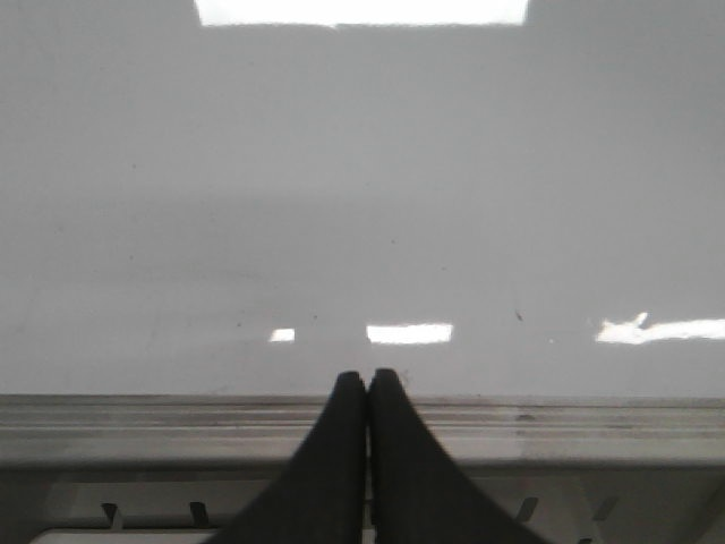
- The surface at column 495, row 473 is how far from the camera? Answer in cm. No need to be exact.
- 17 centimetres
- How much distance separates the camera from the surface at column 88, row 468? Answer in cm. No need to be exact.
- 16 centimetres
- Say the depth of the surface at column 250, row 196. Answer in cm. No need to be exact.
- 17 centimetres
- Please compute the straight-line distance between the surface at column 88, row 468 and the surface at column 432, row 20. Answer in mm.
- 172 millimetres
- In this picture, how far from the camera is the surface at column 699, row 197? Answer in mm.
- 182 millimetres
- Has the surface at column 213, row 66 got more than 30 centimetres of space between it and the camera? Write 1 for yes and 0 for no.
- 0
